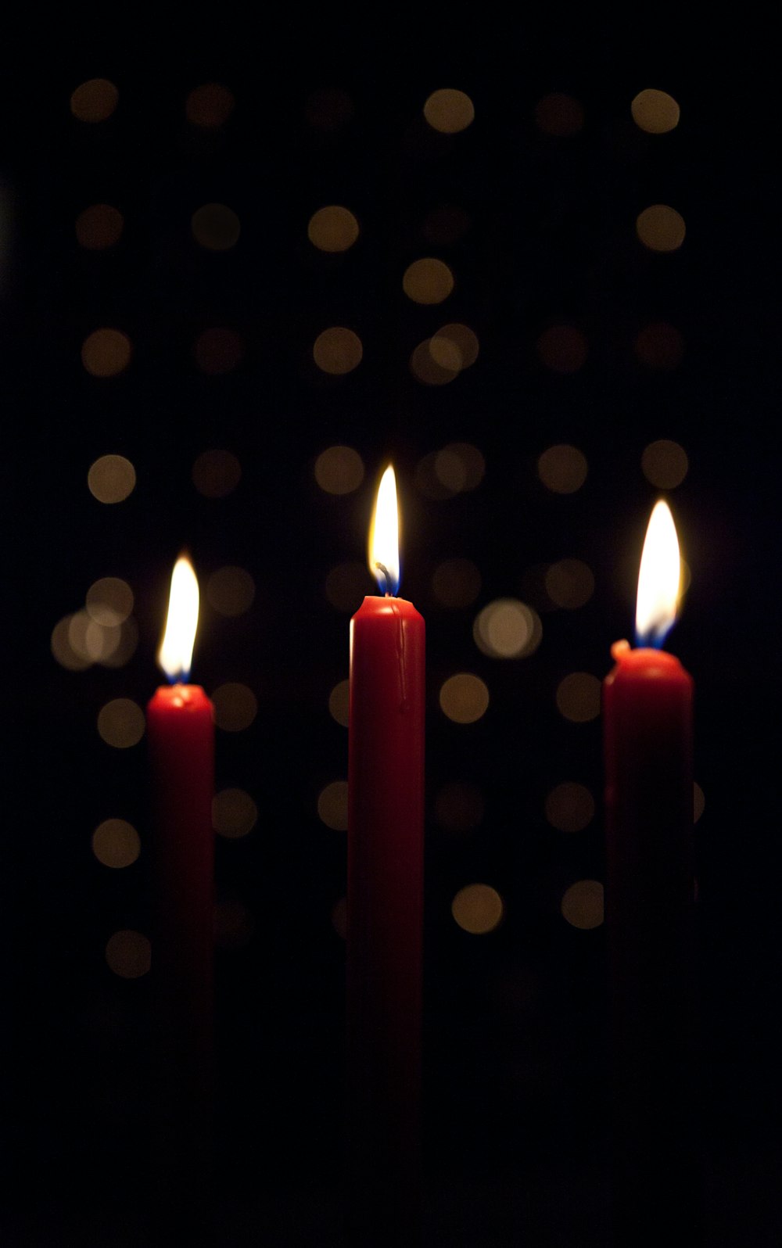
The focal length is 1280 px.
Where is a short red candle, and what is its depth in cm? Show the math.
Position in the image: (385, 912)
Edge pixels: (385, 1243), (391, 469)
Span in pixels = √((391 - 385)² + (1243 - 469)²) = 774 px
Actual span ≈ 21.7 cm
Distance = focal length × actual span / span in pixels = 1280 × 21.7 / 774 = 35.9 cm
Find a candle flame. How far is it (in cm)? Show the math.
Position in the image: (658, 578)
Edge pixels: (652, 644), (664, 502)
Span in pixels = √((664 - 652)² + (644 - 502)²) = 143 px
Actual span ≈ 4.1 cm
Distance = focal length × actual span / span in pixels = 1280 × 4.1 / 143 = 36.7 cm
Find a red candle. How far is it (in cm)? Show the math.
Position in the image: (182, 898)
Edge pixels: (182, 558), (182, 1227)
Span in pixels = 1227 - 558 = 669 px
Actual span ≈ 20.3 cm
Distance = focal length × actual span / span in pixels = 1280 × 20.3 / 669 = 38.8 cm
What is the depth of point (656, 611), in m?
0.36
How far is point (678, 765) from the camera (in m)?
0.33
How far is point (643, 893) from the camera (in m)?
0.33
